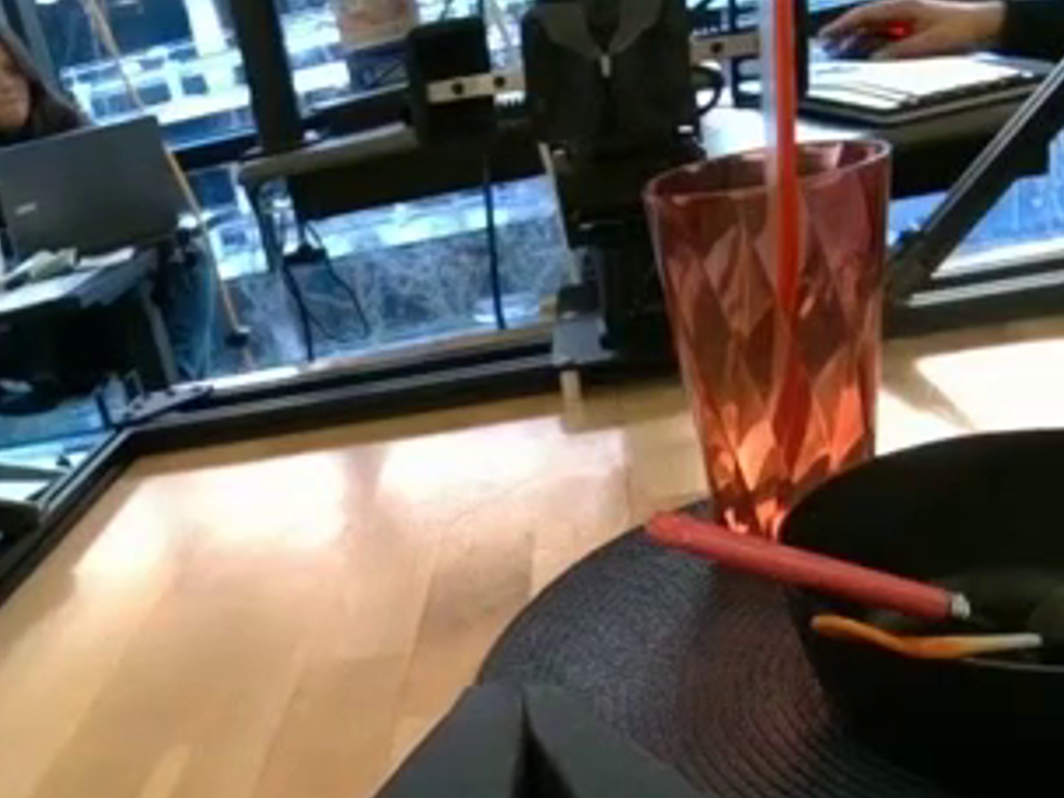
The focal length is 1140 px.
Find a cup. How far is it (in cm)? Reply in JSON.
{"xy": [785, 369], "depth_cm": 43.3}
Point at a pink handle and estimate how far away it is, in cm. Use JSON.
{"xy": [736, 551], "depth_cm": 34.9}
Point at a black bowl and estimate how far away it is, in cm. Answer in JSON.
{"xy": [995, 516], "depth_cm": 41.7}
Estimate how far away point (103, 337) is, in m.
2.37
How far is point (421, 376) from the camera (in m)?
0.81
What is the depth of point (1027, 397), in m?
0.59
